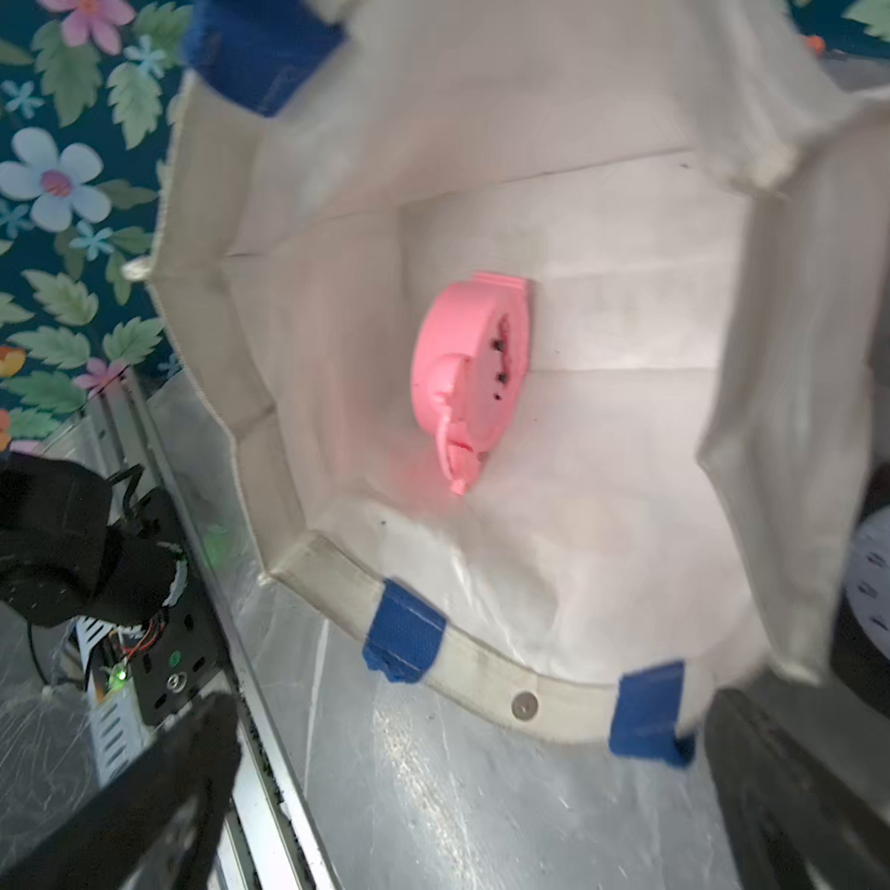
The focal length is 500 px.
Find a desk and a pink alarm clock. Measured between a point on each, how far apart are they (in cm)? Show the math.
Desk: at (418, 809), depth ≈ 29.1 cm
Pink alarm clock: at (471, 377), depth ≈ 28.3 cm
Difference across the image ≈ 23.6 cm
Depth difference = 29.1 - 28.3 = 0.8 cm
Total distance = sqrt(difference across the image^2 + depth difference^2) = sqrt(23.6^2 + 0.8^2) = 23.6 cm
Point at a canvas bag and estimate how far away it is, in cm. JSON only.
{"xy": [572, 193], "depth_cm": 28.1}
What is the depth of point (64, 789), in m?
0.380
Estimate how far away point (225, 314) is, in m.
0.226
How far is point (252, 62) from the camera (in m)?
0.168
